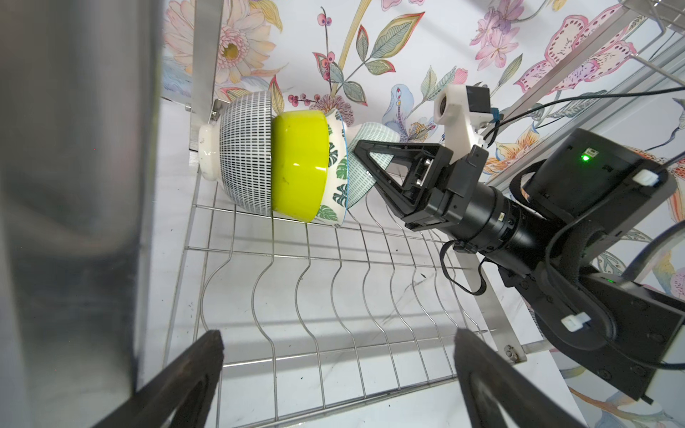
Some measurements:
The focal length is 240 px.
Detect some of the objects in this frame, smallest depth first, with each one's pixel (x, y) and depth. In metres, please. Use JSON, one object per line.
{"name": "yellow-green bowl", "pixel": [299, 139], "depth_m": 0.211}
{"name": "metal dish rack", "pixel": [314, 320], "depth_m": 0.260}

